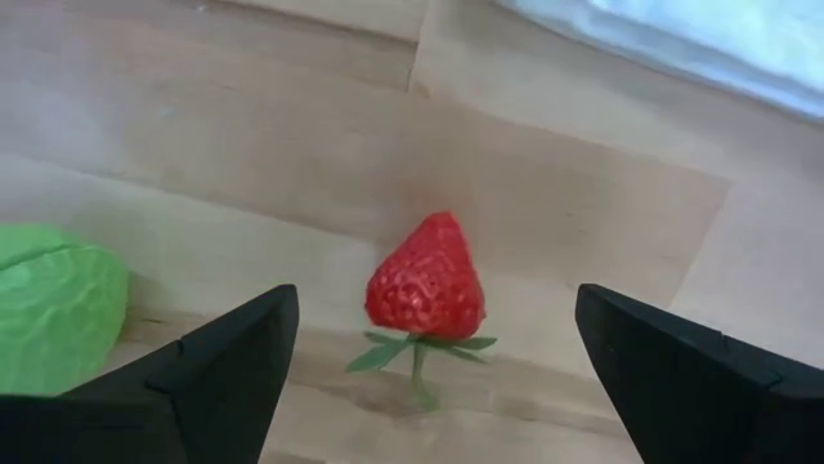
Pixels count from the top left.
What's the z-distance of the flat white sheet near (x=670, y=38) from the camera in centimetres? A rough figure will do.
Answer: 10
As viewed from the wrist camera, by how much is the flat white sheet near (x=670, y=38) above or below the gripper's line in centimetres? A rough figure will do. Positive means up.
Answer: 6
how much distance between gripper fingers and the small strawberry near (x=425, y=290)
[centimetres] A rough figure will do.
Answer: 1
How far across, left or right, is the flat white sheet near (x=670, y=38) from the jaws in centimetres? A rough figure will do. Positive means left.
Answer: -5
